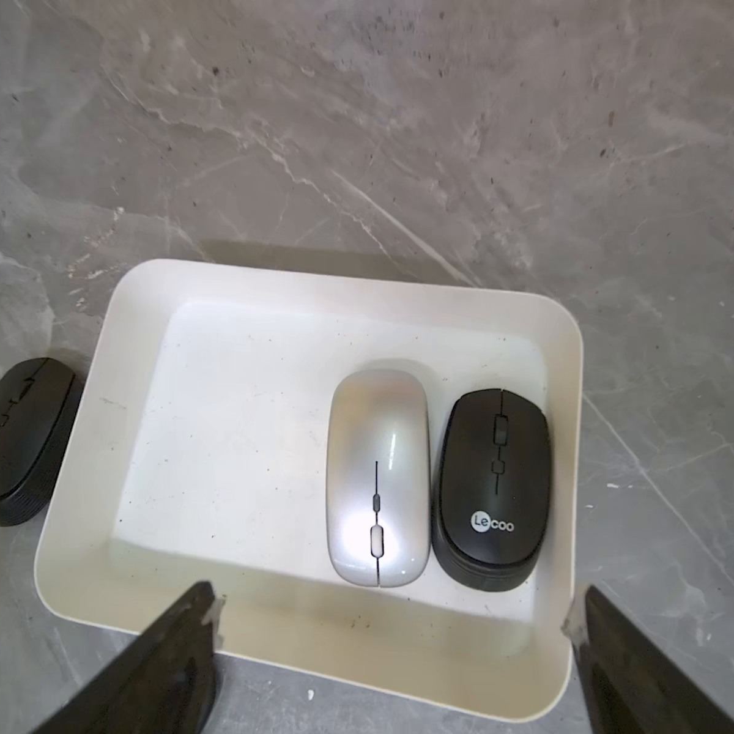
**Question:** Along its longest axis, how long is the white storage box? Answer in cm. Digits only.
**Answer:** 27.2

**Question:** What's the actual width across the black mouse at <489, 508>? Answer in cm. Digits only.
**Answer:** 5.6

**Question:** Order the black mouse at <489, 508> and the white storage box by distance to the camera: which is closest?
**Answer:** black mouse

